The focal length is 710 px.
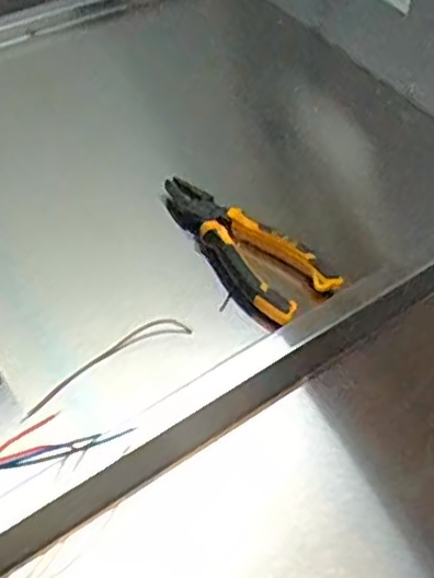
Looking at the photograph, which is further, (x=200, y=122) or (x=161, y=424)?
(x=200, y=122)

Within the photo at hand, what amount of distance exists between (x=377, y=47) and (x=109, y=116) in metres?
0.463

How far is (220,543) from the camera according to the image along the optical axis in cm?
53.7

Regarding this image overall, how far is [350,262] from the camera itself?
0.985 meters

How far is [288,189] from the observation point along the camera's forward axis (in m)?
0.973

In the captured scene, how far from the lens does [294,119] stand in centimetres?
88.3

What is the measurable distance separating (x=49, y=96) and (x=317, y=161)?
16.30 inches

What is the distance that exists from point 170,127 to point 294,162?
7.82 inches

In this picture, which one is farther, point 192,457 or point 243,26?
point 243,26

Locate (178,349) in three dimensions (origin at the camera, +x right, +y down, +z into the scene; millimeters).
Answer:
(-62, 98, 1140)

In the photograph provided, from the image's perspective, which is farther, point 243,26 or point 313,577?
point 243,26

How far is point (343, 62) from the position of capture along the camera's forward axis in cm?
76.1

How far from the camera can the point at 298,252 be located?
1.747 ft

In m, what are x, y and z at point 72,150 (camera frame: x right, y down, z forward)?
(-0.217, -0.209, 1.097)

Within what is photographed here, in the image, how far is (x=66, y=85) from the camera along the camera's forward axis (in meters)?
1.039

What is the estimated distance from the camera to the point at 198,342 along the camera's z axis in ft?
3.736

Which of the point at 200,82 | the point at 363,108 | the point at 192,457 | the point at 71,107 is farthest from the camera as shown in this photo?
the point at 71,107

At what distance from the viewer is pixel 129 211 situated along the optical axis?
3.714ft

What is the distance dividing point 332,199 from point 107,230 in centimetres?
40.1

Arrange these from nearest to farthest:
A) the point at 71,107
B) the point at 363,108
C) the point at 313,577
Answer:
1. the point at 313,577
2. the point at 363,108
3. the point at 71,107

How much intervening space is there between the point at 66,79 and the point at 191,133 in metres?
0.194

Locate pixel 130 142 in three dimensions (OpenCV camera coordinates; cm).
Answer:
(-12.6, -21.5, 106.5)

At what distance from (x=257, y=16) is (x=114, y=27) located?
0.228 m
